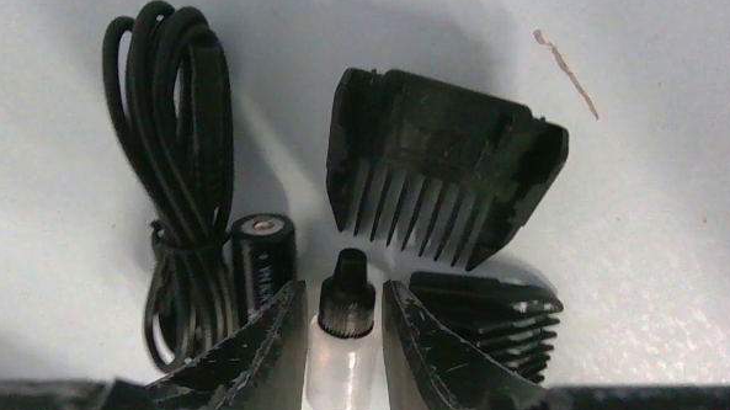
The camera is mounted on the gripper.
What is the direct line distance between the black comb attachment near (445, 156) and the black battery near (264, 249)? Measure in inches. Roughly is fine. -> Approx. 2 inches.
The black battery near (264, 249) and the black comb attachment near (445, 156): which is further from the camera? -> The black battery.
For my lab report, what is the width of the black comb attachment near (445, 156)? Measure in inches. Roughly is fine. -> Approx. 2 inches.
